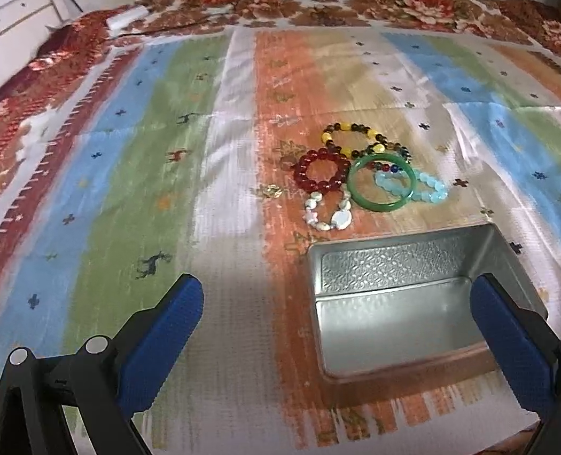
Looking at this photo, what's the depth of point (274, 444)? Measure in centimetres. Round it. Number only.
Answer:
18
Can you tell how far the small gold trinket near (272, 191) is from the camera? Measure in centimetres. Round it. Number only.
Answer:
34
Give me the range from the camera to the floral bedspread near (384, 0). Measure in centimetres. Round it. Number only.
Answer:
81
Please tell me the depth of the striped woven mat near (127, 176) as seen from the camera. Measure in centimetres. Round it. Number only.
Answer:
37
